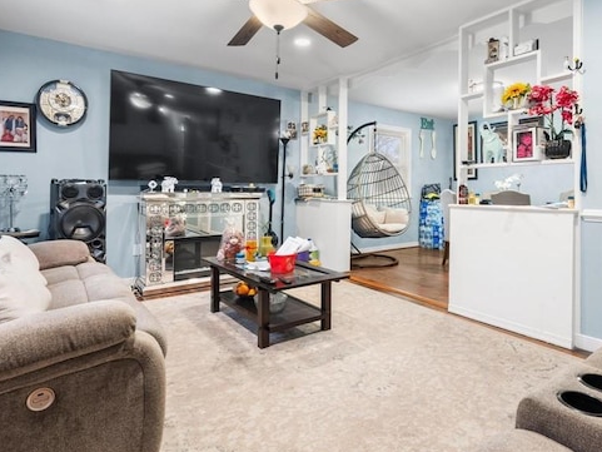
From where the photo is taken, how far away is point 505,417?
1675 mm

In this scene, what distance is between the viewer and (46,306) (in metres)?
1.72

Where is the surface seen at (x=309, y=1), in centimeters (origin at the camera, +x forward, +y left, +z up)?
(205, -6, 134)

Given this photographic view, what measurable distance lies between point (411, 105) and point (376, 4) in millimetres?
3567

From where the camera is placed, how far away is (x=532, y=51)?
7.97 feet

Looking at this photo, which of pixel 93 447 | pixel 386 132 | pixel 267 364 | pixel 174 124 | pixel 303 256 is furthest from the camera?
pixel 386 132

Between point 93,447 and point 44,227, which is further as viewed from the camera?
point 44,227

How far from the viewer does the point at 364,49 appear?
138 inches

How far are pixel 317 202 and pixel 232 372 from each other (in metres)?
2.97

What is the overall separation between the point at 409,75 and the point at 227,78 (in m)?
2.34

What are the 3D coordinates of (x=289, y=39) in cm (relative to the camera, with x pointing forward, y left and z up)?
(334, 10, 179)

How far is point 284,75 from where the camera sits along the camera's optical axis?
4.51 metres

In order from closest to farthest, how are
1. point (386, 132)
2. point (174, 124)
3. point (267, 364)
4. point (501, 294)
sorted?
point (267, 364) < point (501, 294) < point (174, 124) < point (386, 132)

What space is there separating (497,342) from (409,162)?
14.6ft

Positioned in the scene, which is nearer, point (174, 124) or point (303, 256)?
point (303, 256)

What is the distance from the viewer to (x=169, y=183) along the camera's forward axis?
4.05 metres

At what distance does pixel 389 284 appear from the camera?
3936mm

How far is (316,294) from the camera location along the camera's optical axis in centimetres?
370

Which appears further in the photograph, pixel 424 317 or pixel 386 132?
pixel 386 132

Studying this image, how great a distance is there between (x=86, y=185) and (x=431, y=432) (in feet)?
11.4

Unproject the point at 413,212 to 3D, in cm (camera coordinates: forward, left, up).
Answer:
(664, -213, 27)

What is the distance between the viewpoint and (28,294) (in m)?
1.52

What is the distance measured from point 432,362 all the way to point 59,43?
4.39 m
